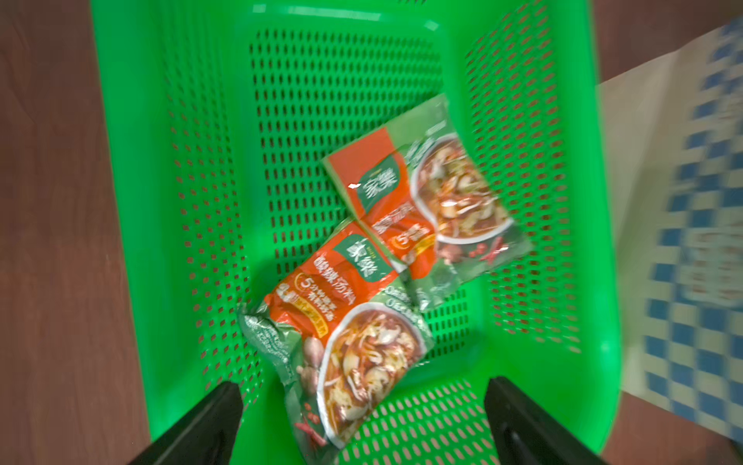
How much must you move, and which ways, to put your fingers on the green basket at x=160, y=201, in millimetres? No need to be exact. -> 95 millimeters to the left, 48 millimeters up and 52 millimeters forward, relative to the hand.
